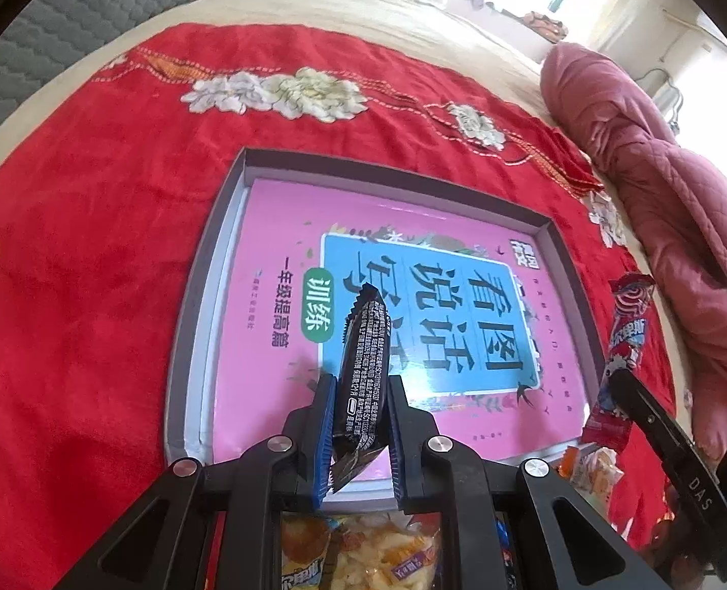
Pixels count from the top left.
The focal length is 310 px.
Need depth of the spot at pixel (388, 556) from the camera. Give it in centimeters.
10.7 cm.
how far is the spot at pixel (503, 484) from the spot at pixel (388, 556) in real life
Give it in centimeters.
8.8 cm.
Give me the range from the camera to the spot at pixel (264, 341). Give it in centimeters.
16.9 cm.
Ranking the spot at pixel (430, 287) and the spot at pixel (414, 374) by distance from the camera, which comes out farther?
The spot at pixel (430, 287).
